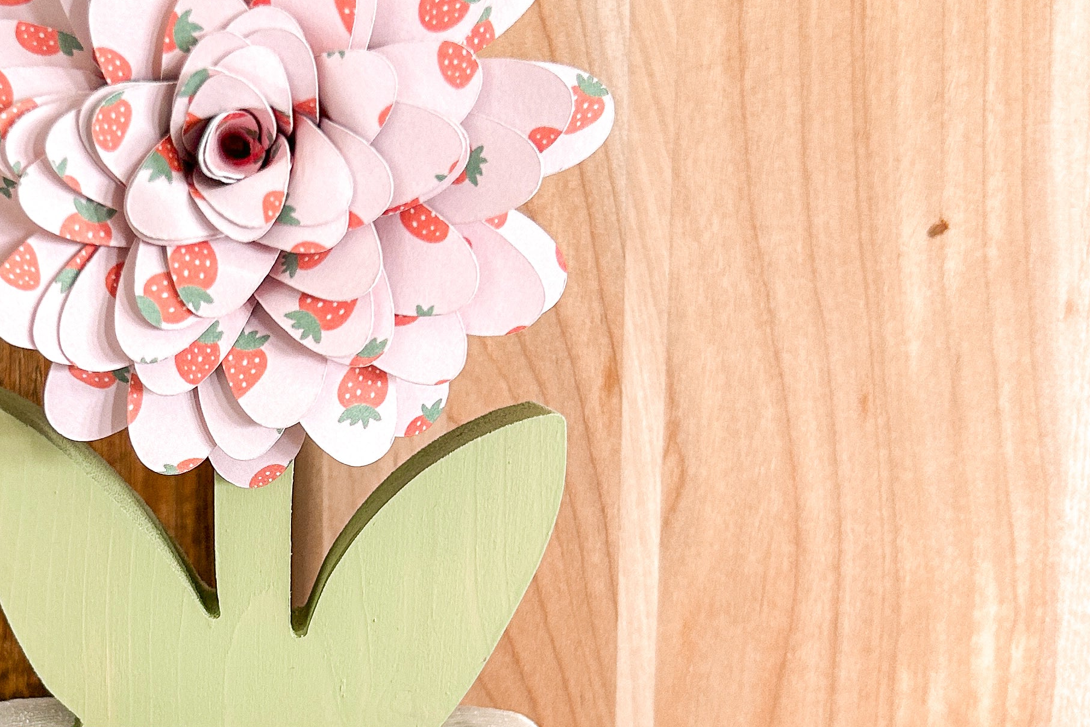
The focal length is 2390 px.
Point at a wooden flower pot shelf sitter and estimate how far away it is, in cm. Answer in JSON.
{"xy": [244, 325], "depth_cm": 30.0}
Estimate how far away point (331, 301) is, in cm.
29.5
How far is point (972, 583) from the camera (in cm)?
35.9
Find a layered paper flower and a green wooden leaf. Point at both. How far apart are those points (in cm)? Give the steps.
Layered paper flower: at (253, 131), depth ≈ 28.9 cm
Green wooden leaf: at (470, 585), depth ≈ 31.3 cm
Offset across the image ≈ 6.2 cm
Depth offset = 31.3 − 28.9 = 2.4 cm
Distance = √(offset across the image² + depth offset²) = √(6.2² + 2.4²) = 6.6 cm
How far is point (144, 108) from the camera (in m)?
0.292
